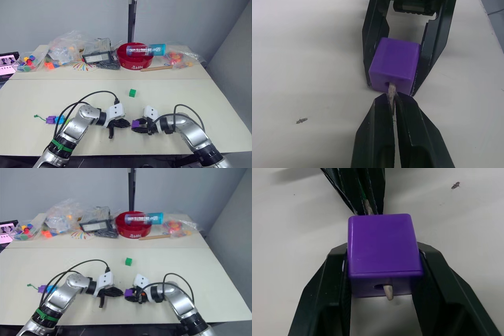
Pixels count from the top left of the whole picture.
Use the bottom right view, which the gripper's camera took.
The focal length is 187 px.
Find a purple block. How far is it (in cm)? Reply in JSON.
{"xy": [382, 251], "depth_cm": 7.2}
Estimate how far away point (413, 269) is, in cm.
6.8
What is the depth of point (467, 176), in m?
0.120
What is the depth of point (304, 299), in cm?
6.1
